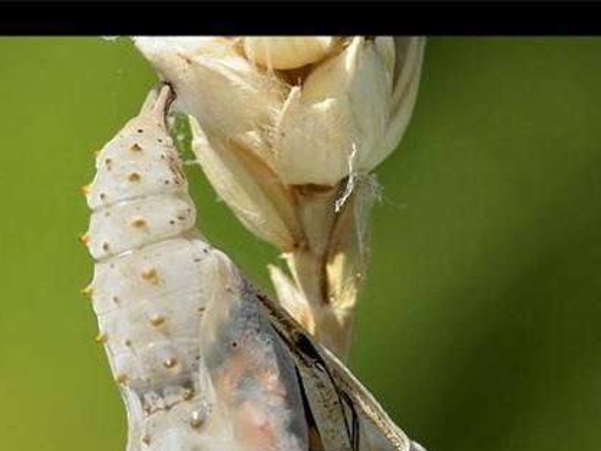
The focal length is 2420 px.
Quick check: width of the dried seed head at (289, 114)? ~1.1 cm.
